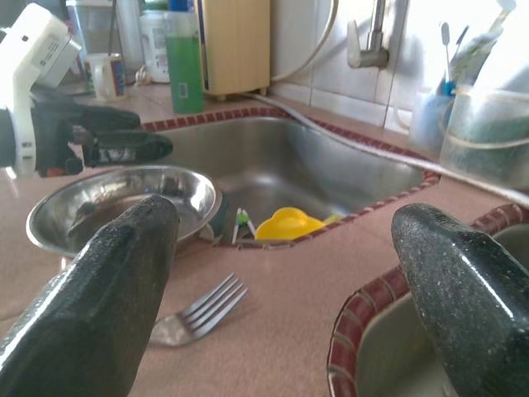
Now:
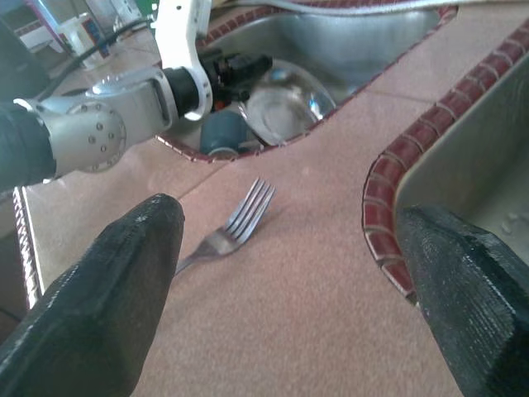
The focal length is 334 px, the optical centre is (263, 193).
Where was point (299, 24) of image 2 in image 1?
[303, 135]
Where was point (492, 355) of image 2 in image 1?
on the gripper
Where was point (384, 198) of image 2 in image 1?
[352, 338]
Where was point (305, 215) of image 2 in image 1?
[272, 332]
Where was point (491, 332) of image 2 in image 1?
on the gripper
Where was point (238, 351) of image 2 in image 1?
out of view
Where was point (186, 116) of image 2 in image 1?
moved
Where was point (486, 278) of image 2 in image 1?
on the gripper
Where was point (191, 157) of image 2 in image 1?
hidden
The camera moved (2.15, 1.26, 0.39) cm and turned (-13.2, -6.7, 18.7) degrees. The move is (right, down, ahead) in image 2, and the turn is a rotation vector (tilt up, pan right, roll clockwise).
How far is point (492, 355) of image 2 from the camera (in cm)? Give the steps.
In image 1: it moves with the camera, so can't triangulate
Depth ≈ 6.1 cm
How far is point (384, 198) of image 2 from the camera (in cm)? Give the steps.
In image 1: (352, 338)
Lens distortion: small
With the camera's turn undone = (352, 338) rotated by (13.2, 6.7, -18.7) degrees = (418, 218)
Parallax in x = 418 − 384 = 34 px
Pixels from centre = 418 − 263 = 155 px
Depth = (focal length × move right − pixels from centre × move ahead) / parallax = (334 × 2.15 − 155 × 0.39) / 34 = (718.1 − 60.45) / 34 = 657.65 / 34 = 19.3 cm
